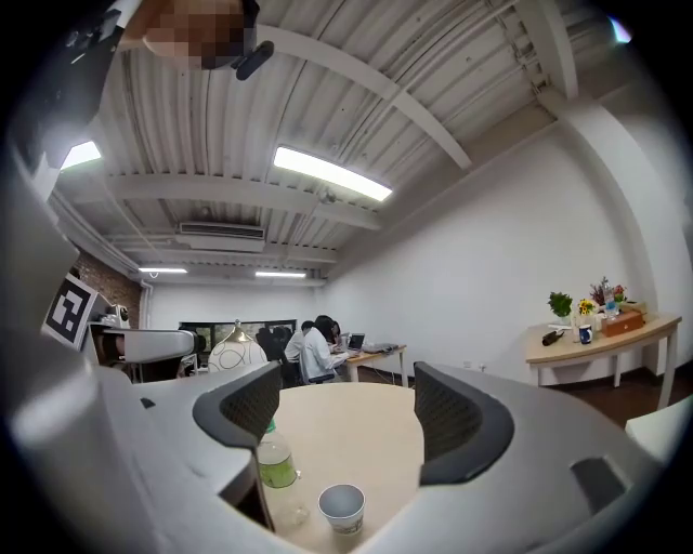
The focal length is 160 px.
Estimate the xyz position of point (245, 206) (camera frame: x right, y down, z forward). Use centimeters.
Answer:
(-164.8, -119.1, 222.5)

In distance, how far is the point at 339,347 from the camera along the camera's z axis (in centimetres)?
218.1

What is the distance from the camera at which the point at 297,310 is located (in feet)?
16.192

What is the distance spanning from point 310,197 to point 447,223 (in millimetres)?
1942

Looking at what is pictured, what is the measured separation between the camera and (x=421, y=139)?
148.0cm

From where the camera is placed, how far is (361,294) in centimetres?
350.8

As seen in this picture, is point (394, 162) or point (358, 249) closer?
point (394, 162)

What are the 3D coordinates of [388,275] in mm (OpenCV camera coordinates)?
(698, -95, 2858)

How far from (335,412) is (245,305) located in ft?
15.083

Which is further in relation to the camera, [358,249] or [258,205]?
[358,249]

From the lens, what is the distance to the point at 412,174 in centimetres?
203.4

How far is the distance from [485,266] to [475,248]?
0.247 m

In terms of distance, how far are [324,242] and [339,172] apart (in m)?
2.526

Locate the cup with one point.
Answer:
[343, 508]

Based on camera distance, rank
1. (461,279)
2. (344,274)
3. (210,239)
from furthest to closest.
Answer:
(344,274) → (210,239) → (461,279)

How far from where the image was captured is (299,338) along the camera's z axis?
2.326 meters

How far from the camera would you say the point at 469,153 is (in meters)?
1.472

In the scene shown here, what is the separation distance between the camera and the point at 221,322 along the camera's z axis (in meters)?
3.743
